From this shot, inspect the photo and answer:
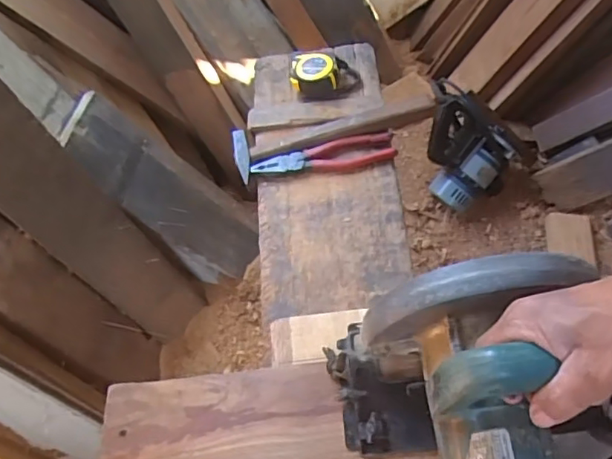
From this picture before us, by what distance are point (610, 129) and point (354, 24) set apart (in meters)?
0.642

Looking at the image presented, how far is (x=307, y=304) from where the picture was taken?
64.9cm

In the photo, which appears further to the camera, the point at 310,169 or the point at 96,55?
the point at 96,55

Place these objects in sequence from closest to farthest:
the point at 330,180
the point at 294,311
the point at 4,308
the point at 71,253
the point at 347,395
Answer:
1. the point at 347,395
2. the point at 294,311
3. the point at 330,180
4. the point at 4,308
5. the point at 71,253

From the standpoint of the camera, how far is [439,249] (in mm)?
1254

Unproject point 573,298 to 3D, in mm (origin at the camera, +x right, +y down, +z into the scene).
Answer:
(182, 47, 363)

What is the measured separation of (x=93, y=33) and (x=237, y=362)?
25.90 inches

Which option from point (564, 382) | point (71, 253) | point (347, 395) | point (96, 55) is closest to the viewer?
point (564, 382)

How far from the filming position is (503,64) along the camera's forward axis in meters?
1.250

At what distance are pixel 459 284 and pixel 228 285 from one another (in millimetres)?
803

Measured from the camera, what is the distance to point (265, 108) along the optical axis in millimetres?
780

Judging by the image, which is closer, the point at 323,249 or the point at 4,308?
the point at 323,249

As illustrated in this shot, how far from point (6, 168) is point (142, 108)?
371 millimetres

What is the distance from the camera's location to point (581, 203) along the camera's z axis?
1256 millimetres

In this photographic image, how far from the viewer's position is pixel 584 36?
1.174 m

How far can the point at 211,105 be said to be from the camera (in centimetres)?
109.3

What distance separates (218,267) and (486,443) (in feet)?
2.611

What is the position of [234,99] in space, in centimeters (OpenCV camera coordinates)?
(-14.1, -26.0, 110.7)

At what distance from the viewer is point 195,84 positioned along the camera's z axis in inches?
42.07

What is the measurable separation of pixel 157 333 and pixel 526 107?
3.242ft

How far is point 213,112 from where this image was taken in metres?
1.109

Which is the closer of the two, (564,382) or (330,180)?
(564,382)

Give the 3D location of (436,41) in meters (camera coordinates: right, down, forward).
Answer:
(0.354, -0.509, 1.449)
